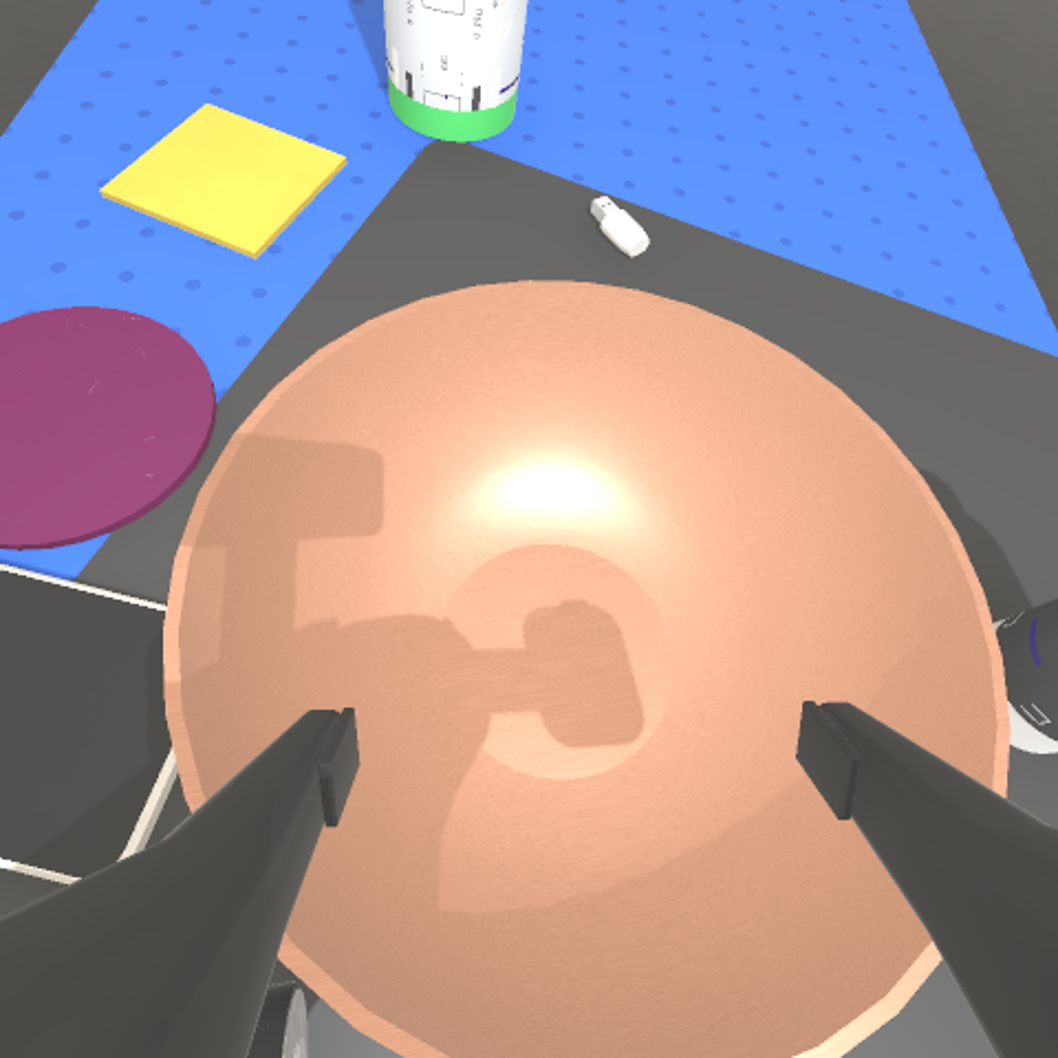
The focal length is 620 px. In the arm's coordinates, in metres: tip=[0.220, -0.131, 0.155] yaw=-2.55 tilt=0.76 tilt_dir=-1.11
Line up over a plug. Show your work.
Plug: pixel (620, 225)
Where the gripper would land if lowered straight down: (514, 780)
Error right in the image ~ 0.053 m
Error up in the image ~ 0.240 m
Image right, in the arm's axes = (cos(yaw), sin(yaw)) = (cos(-2.55), sin(-2.55)) = (-0.830, -0.558)
Image up, in the arm's axes = (-sin(yaw), cos(yaw)) = (0.558, -0.830)
Move = error right * image right + error up * image up = 0.053 * (-0.830, -0.558) + 0.240 * (0.558, -0.830) = (0.090, -0.229) m
Goal = tip + move = (0.220, -0.131) + (0.090, -0.229) = (0.310, -0.360) m
Length of the move = sqrt(0.090**2 + (-0.229)**2) = 0.246 m
Lined up before the move (within 0.02 m)? 0.246 >= 0.02, so no
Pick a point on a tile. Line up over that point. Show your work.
Tile: pixel (225, 179)
Where the gripper would land if lowered straight down: (514, 780)
Error right in the image ~ -0.130 m
Error up in the image ~ 0.257 m
Image right, in the arm's axes = (cos(yaw), sin(yaw)) = (cos(-2.55), sin(-2.55)) = (-0.830, -0.558)
Image up, in the arm's axes = (-sin(yaw), cos(yaw)) = (0.558, -0.830)
Move = error right * image right + error up * image up = -0.130 * (-0.830, -0.558) + 0.257 * (0.558, -0.830) = (0.251, -0.141) m
Goal = tip + move = (0.220, -0.131) + (0.251, -0.141) = (0.471, -0.272) m
Length of the move = sqrt(0.251**2 + (-0.141)**2) = 0.288 m
Lined up before the move (within 0.02 m)? 0.288 >= 0.02, so no
